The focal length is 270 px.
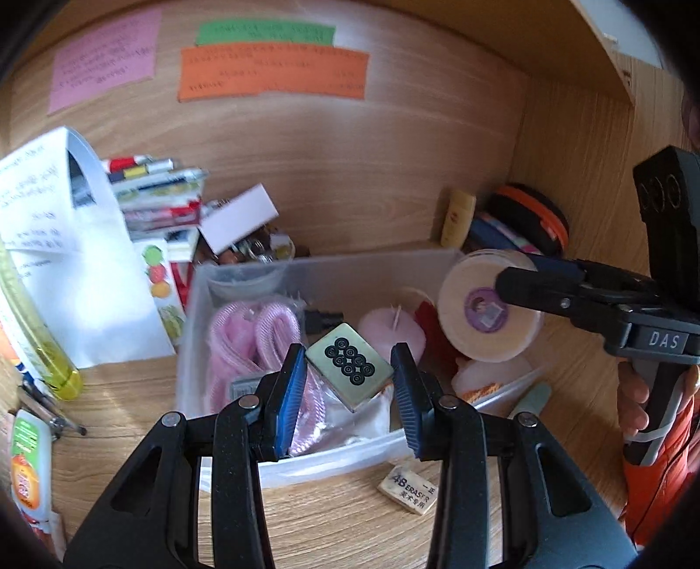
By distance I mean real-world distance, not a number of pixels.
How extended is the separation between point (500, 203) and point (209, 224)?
42.3 centimetres

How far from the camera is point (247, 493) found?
0.042 m

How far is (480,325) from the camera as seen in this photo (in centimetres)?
14.2

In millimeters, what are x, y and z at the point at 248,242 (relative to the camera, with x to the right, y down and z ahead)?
(-99, -39, 245)

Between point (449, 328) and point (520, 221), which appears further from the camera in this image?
point (520, 221)

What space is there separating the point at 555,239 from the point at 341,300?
332 mm

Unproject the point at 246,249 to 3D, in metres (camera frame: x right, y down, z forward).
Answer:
(-0.098, -0.032, 0.242)

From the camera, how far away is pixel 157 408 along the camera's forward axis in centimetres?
16.4

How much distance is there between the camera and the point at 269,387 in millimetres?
86

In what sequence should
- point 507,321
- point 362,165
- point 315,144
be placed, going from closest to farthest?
1. point 507,321
2. point 315,144
3. point 362,165

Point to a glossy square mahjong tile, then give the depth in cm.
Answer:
(349, 371), 10.8 cm

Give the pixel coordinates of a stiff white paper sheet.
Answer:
(88,280)

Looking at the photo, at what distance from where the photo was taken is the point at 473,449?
2.13 inches

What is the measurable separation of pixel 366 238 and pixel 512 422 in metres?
0.345

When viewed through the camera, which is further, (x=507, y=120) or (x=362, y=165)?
(x=507, y=120)

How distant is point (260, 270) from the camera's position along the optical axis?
216 millimetres

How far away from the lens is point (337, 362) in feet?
0.362

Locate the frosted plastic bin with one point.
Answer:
[245, 280]

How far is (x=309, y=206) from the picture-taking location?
327mm

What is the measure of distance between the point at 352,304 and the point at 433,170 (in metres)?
0.246
